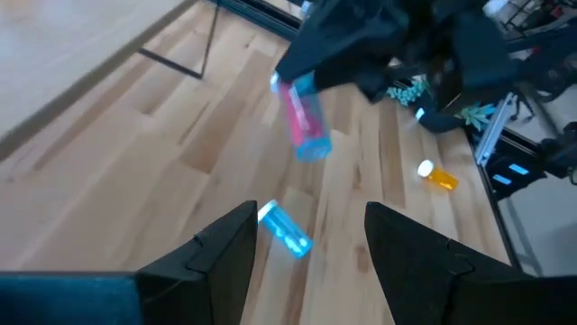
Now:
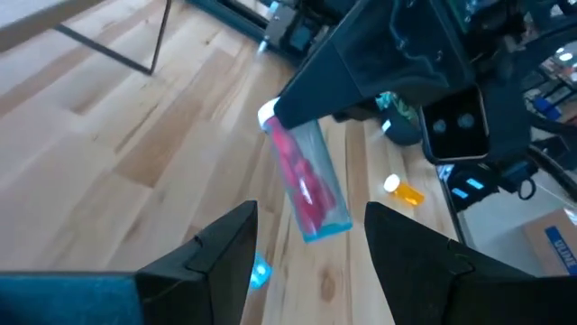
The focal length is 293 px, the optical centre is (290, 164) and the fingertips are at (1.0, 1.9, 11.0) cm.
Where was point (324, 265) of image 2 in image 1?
[360, 241]
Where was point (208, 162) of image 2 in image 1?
[253, 152]
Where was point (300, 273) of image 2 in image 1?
[338, 248]
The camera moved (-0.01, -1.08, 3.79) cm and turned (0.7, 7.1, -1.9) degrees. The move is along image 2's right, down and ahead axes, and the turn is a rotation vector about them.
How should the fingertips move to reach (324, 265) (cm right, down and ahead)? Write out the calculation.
Same point in image 1: (360, 241)
Lens distortion: small
With the camera's turn undone = (360, 241) rotated by (-0.7, -7.1, 1.9) degrees = (320, 245)
Shift in y = 245 - 265 = -20 px
Pixels from centre = 245 - 164 = 81 px
Depth = (focal length · move down - pixels from centre · move ahead) / shift = (293 · (-1.08) - 81 · 3.79) / (-20) = (-316.44 - 306.99) / (-20) = -623.43 / (-20) = 31.2 cm
Right of the camera = (x - centre x) · depth / focal length = (324 - 290) · 31.2 / 293 = 3.6 cm
Down from the camera = (y - centre y) · depth / focal length = (265 - 164) · 31.2 / 293 = 10.8 cm
Offset = (right, down, depth) - fingertips = (3.6, 10.8, 31.2) - (1.0, 1.9, 11.0) = (2.6, 8.9, 20.2) cm
Is that point where the fingertips would close? no
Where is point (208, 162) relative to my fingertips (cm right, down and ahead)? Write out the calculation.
Same point in image 1: (253, 152)
Lens distortion: small
With the camera's turn undone = (253, 152) rotated by (-0.7, -7.1, 1.9) degrees = (216, 153)
Shift in y = 153 - 162 = -9 px, too small to triangulate
Estimated depth ≈ 32.5 cm
Right of the camera = (x - centre x) · depth / focal length = (208 - 290) · 32.5 / 293 = -9.1 cm
Down from the camera = (y - centre y) · depth / focal length = (162 - 164) · 32.5 / 293 = -0.2 cm
Offset = (right, down, depth) - fingertips = (-9.1, -0.2, 32.5) - (1.0, 1.9, 11.0) = (-10.1, -2.1, 21.5) cm
Is that point where the fingertips would close? no
